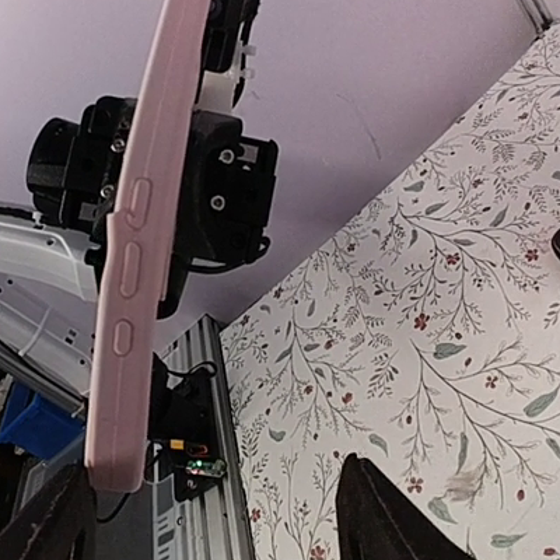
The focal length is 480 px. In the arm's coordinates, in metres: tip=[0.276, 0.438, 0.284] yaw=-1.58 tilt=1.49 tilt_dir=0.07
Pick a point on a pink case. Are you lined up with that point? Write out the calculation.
Pink case: pixel (142, 223)
Spot straight below the gripper: (217, 487)
Error right in the image ~ 0.022 m, after correcting for the viewing angle (in raw pixels, the point is left of the landing spot)
Error up in the image ~ 0.033 m
Image right, in the arm's axes = (cos(yaw), sin(yaw)) = (cos(-1.58), sin(-1.58)) = (-0.009, -1.000)
Image up, in the arm's axes = (-sin(yaw), cos(yaw)) = (1.000, -0.009)
Move = error right * image right + error up * image up = 0.022 * (-0.009, -1.000) + 0.033 * (1.000, -0.009) = (0.033, -0.022) m
Target = tip + move = (0.276, 0.438) + (0.033, -0.022) = (0.309, 0.416) m
Length of the move = sqrt(0.033**2 + (-0.022)**2) = 0.040 m
Lined up (within 0.02 m)? 0.040 >= 0.02, so no
